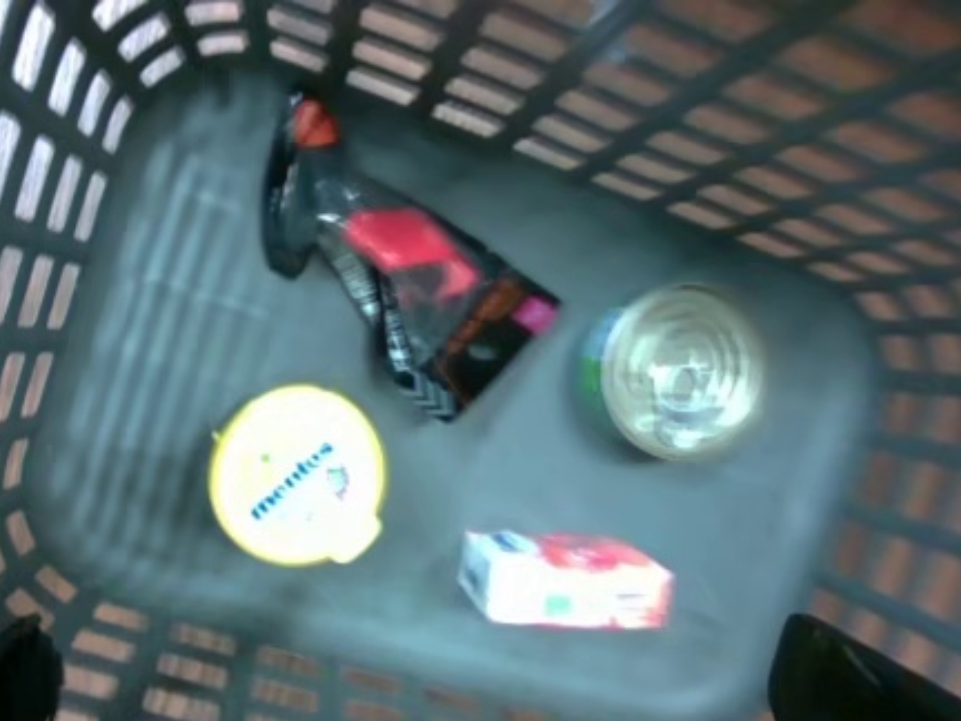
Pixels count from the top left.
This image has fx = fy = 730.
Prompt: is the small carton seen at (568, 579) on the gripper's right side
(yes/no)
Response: Yes

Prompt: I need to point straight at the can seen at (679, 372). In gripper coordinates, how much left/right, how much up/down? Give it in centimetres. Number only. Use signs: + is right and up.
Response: 11.3, -5.1

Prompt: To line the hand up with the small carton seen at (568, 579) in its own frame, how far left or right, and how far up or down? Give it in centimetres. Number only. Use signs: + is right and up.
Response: 6.2, -11.5

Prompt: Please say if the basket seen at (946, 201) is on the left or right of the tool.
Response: right

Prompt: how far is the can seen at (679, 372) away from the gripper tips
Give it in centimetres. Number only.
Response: 24.4

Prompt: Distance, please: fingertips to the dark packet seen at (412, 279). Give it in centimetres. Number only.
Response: 21.1

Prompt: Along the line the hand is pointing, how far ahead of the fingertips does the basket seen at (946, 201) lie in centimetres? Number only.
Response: 17.2

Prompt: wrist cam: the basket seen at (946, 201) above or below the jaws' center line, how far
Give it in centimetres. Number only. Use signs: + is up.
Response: 2.8

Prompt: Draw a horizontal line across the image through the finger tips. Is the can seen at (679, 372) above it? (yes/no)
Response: Yes

